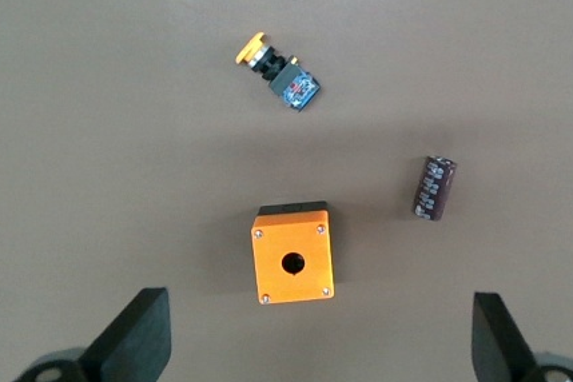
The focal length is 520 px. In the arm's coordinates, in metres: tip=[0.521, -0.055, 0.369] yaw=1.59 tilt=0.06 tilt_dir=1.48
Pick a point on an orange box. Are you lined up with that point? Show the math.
Orange box: pixel (293, 255)
Going straight down, the gripper lands at: (323, 131)
Gap right in the picture ≈ -0.031 m
Gap up in the picture ≈ -0.114 m
Picture right, in the arm's axes = (cos(yaw), sin(yaw)) = (cos(1.59), sin(1.59)) = (-0.019, 1.000)
Picture up, in the arm's axes = (-sin(yaw), cos(yaw)) = (-1.000, -0.019)
Move = gap right × picture right + gap up × picture up = -0.031 × (-0.019, 1.000) + (-0.114) × (-1.000, -0.019) = (0.115, -0.029) m
Goal = tip + move = (0.521, -0.055) + (0.115, -0.029) = (0.636, -0.084) m
Length of the move = √(0.115² + (-0.029)²) = 0.119 m
Lined up (within 0.02 m)? 0.119 ≥ 0.02, so no
